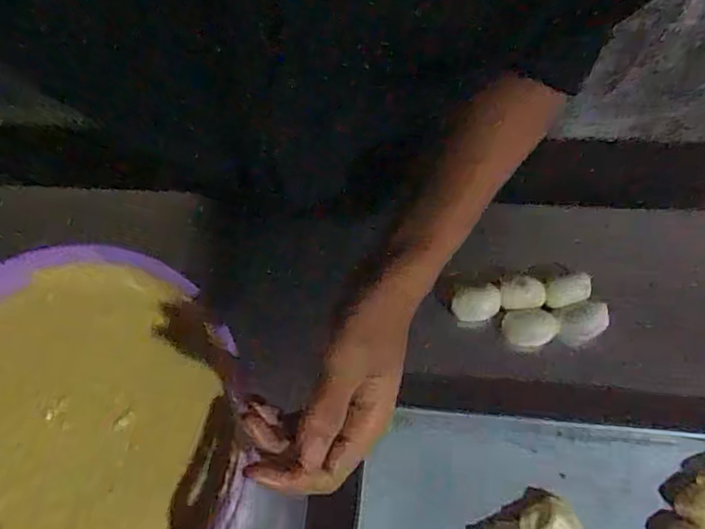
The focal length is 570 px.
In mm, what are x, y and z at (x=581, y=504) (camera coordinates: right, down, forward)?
(190, 200, 483)

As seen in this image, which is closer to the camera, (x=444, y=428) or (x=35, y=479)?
(x=35, y=479)

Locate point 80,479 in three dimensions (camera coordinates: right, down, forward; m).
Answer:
(-0.204, 0.160, 0.426)

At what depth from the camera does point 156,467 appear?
0.426 metres

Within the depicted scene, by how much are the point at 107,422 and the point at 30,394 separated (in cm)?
7.2

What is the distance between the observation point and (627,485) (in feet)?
1.598

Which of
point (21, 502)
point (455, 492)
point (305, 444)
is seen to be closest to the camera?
point (305, 444)

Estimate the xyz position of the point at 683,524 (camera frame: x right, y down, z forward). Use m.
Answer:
(0.267, 0.209, 0.470)

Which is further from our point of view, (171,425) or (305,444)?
(171,425)

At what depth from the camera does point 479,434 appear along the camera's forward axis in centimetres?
54.8

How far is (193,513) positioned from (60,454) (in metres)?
0.115

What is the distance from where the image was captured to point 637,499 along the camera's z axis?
483mm

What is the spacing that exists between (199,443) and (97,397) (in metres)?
0.090

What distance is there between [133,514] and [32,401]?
0.124m

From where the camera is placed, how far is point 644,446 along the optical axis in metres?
0.499

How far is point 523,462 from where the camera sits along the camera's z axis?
20.09 inches

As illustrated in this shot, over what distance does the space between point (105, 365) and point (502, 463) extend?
35.4 centimetres

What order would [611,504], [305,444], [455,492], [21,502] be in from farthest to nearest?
[455,492] → [611,504] → [21,502] → [305,444]

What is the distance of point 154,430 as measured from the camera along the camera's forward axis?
0.435 metres

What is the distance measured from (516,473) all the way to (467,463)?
0.048 m

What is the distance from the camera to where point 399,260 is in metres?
0.354

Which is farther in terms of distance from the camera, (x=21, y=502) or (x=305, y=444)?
(x=21, y=502)

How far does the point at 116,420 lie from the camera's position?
43.8cm
